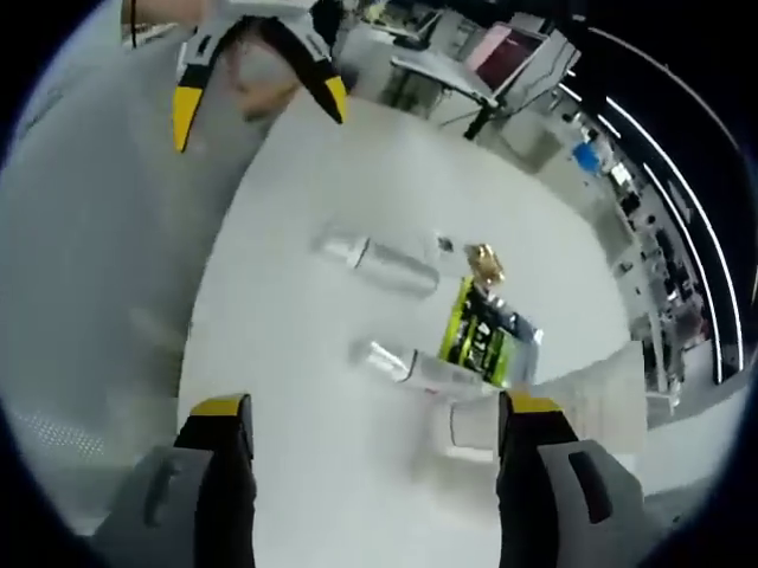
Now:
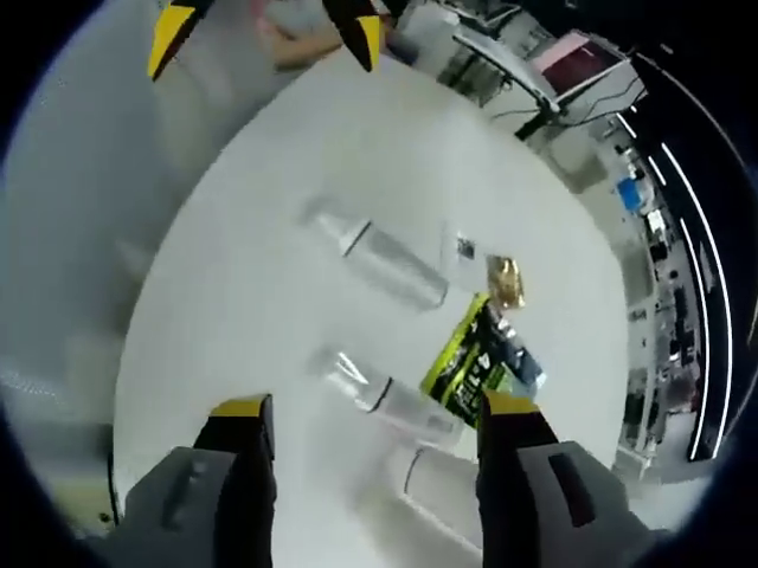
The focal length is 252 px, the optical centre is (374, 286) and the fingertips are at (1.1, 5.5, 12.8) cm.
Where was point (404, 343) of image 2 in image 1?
[416, 324]
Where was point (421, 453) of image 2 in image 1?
[454, 408]
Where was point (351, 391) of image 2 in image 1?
[387, 366]
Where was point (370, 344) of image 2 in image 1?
[390, 331]
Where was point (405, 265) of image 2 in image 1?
[402, 266]
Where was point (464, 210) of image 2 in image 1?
[439, 213]
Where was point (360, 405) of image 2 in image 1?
[396, 376]
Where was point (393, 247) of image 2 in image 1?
[391, 253]
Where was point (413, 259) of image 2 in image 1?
[408, 259]
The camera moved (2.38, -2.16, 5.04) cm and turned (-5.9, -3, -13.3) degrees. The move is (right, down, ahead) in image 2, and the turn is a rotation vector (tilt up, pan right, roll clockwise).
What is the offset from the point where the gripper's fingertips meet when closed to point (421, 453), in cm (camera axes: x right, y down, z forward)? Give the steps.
Same point in image 1: (454, 408)
Lens distortion: too large to triangulate
Estimated depth ≈ 14.5 cm
Right of the camera ≈ 3.3 cm
Down from the camera ≈ 11.7 cm
Offset = (right, down, depth) − fingertips = (3.3, 11.7, 14.5) − (1.1, 5.5, 12.8) = (2.2, 6.2, 1.7) cm
If I closed now, would that point be between the fingertips? no
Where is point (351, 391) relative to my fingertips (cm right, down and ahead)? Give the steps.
Same point in image 1: (387, 366)
Lens distortion: small
Corrected for the turn = (387, 366) rotated by (5.9, 3, 13.3) degrees = (384, 341)
Disparity in y = 341 − 391 = -50 px
Pixels from centre = 341 − 286 = 55 px
Depth = (focal length × move down − pixels from centre × move ahead) ÷ disparity = (252 × (-2.16) − 55 × 5.04) ÷ (-50) = (-544.32 − 277.2) ÷ (-50) = -821.52 ÷ (-50) = 16.4 cm
Right of the camera ≈ -1.6 cm
Down from the camera ≈ 7.3 cm
Offset = (right, down, depth) − fingertips = (-1.6, 7.3, 16.4) − (1.1, 5.5, 12.8) = (-2.7, 1.8, 3.6) cm
If I closed now, would that point be between the fingertips? no
